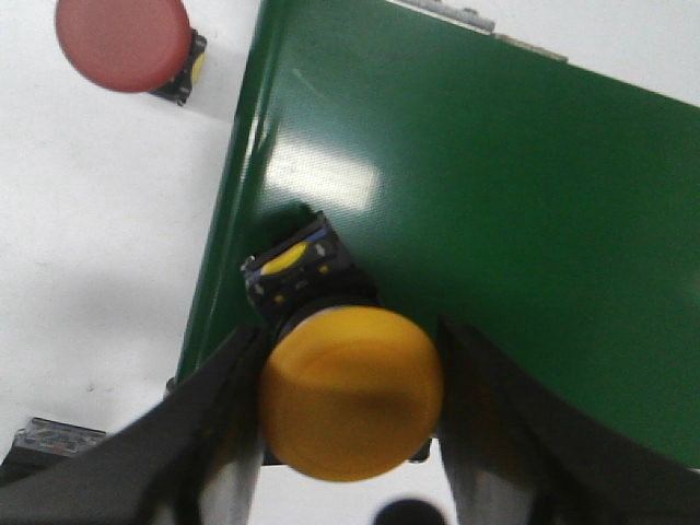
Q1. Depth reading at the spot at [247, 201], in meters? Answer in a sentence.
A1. The distance from the camera to the spot at [247, 201] is 0.185 m.

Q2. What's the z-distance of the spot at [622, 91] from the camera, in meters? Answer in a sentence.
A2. The z-distance from the camera to the spot at [622, 91] is 0.207 m.

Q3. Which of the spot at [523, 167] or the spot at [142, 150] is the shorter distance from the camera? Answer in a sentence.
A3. The nearer to the camera, of the spot at [523, 167] and the spot at [142, 150], is the spot at [523, 167].

